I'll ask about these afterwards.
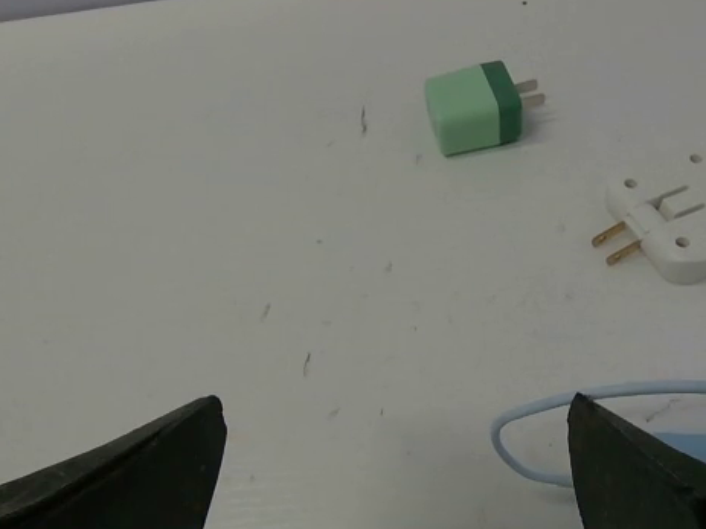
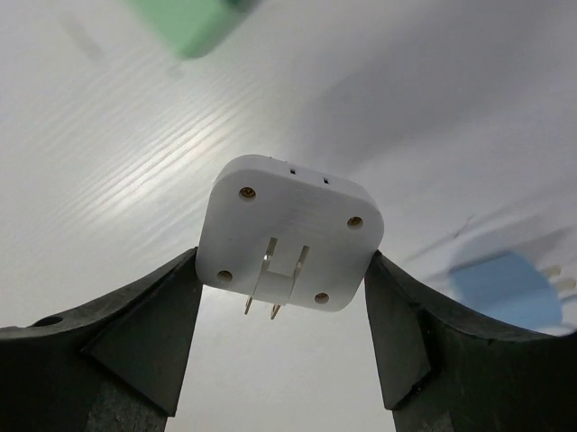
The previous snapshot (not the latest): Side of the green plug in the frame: right.
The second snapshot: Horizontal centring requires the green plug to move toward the right.
